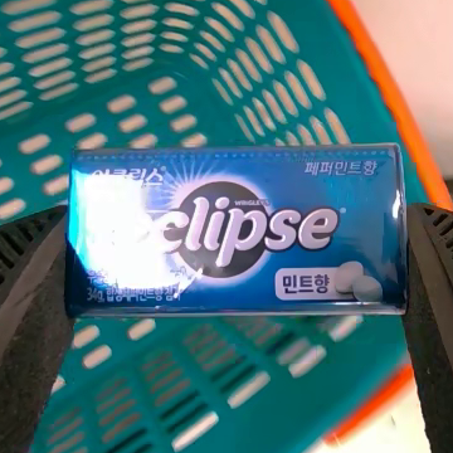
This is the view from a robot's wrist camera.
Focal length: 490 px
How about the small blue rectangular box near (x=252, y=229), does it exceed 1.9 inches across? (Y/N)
N

